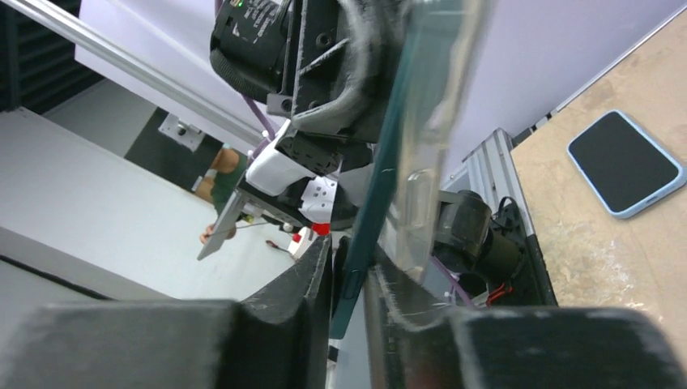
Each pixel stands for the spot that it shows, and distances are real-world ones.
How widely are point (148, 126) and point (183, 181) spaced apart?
0.195m

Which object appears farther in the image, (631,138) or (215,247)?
(215,247)

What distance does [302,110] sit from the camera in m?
0.156

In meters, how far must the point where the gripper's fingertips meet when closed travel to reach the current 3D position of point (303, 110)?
0.068

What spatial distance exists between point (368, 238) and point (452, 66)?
0.174 feet

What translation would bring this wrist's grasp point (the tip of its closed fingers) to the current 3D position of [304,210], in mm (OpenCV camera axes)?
(-65, -10, 369)

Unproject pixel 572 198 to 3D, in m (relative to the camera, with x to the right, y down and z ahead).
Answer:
(0.286, -0.001, 0.449)

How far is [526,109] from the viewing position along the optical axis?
0.627m

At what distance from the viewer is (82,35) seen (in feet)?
2.054

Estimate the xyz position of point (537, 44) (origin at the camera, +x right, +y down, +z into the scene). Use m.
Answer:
(0.295, -0.244, 0.547)

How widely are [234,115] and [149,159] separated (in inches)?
20.39

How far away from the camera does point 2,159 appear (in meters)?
2.292

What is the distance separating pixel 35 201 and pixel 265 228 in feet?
5.195

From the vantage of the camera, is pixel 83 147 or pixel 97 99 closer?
pixel 83 147

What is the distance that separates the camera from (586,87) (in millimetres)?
551

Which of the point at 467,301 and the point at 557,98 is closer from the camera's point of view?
the point at 467,301

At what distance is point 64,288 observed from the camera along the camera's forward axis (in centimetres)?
225.4

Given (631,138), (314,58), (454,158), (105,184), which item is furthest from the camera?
(105,184)

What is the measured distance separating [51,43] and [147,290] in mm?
1970

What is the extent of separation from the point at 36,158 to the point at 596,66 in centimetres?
316.8

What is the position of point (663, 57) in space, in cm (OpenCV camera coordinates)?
(39.0, -17.6, 43.3)

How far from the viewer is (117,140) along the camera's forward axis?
288.9 cm

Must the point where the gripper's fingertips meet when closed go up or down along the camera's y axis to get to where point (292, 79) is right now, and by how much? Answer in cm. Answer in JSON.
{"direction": "up", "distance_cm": 8.5}

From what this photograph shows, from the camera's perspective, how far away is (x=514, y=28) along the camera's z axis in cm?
53.8

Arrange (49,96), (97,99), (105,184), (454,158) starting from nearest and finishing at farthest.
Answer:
(454,158)
(105,184)
(49,96)
(97,99)

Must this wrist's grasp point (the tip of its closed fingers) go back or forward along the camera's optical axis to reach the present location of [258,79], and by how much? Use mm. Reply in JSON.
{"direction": "forward", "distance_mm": 98}

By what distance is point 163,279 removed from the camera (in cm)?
240.1
